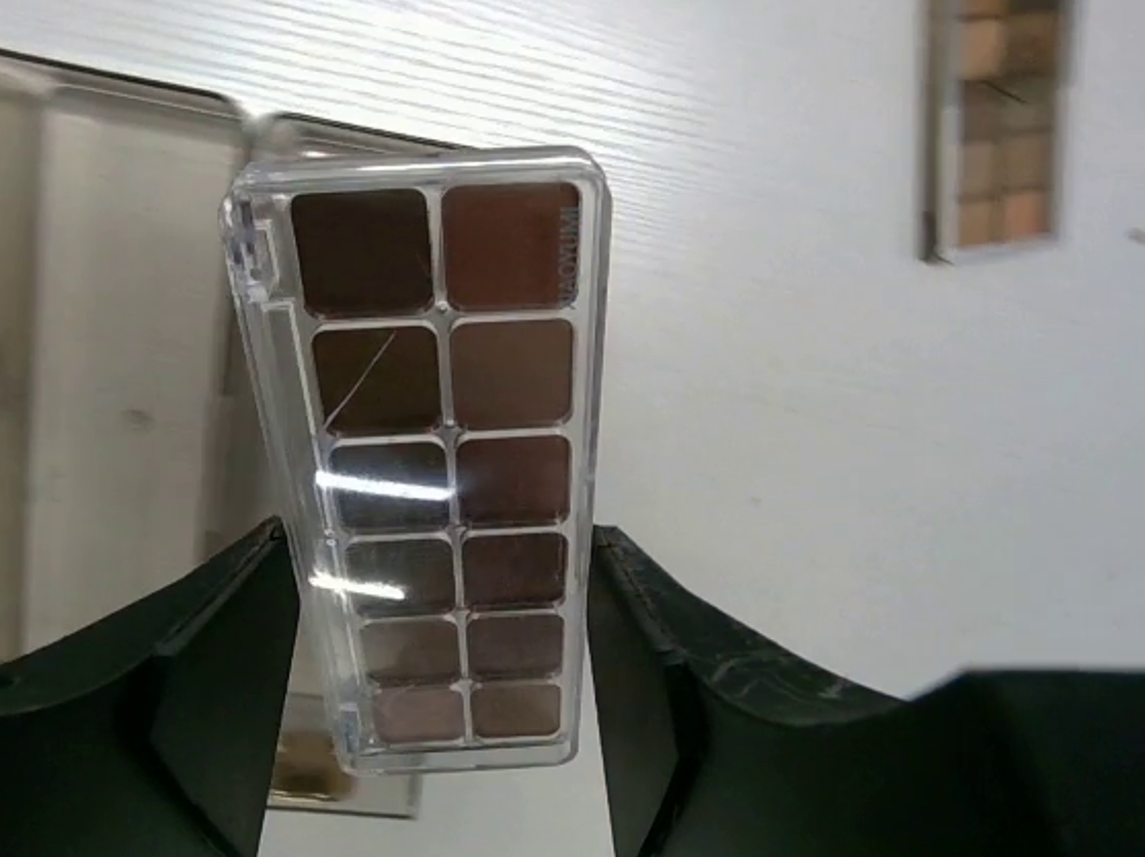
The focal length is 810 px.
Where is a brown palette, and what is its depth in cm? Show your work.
Pixel: (996, 103)
Endpoints: (927, 104), (1060, 106)
Size in the image = √((1060 − 927)² + (106 − 104)²) = 133 px
Actual size ≈ 5.1 cm
Depth = focal length × actual size ÷ size in the image = 810 × 5.1 ÷ 133 = 31.1 cm
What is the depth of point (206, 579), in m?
0.11
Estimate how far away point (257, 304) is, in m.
0.11
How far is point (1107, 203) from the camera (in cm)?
31.7
